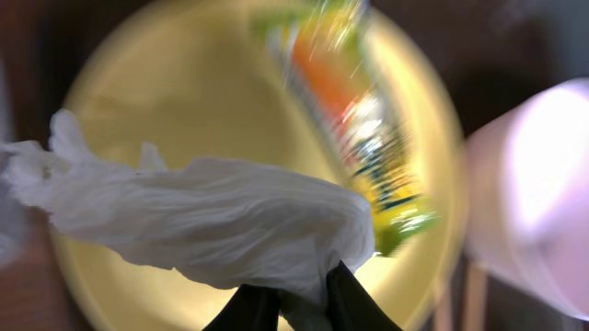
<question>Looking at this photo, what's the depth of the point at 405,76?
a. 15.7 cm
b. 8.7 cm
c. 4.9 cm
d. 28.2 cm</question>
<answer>a.</answer>
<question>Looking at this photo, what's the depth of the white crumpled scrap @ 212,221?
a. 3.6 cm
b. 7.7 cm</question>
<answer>b.</answer>
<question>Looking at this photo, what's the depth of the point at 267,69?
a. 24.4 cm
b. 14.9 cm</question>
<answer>b.</answer>
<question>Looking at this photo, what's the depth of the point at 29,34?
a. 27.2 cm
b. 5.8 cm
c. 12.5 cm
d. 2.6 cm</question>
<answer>c.</answer>
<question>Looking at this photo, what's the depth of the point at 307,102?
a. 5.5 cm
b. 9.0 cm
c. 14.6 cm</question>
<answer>c.</answer>
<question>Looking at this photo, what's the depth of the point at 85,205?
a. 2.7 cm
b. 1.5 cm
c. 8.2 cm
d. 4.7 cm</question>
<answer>c.</answer>
